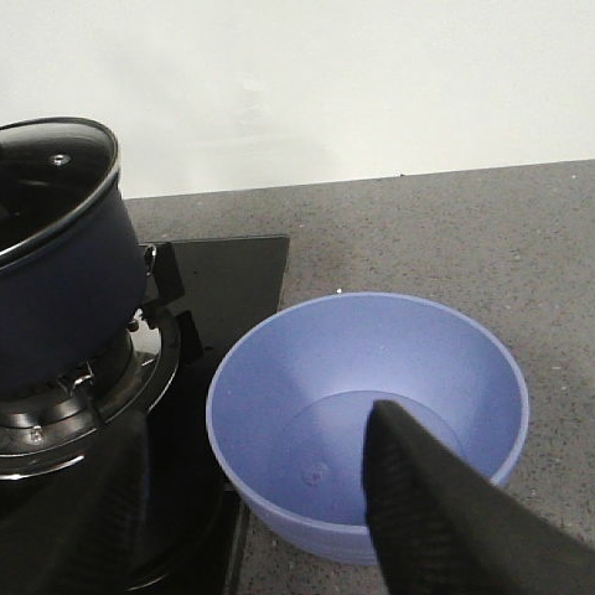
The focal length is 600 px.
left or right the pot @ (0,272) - left
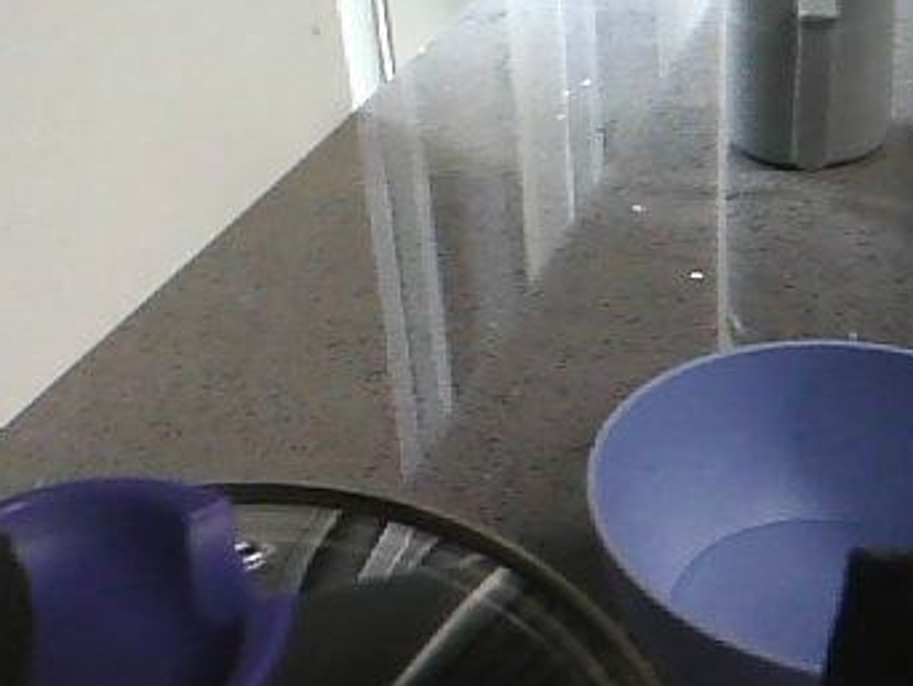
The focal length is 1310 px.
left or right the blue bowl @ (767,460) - right
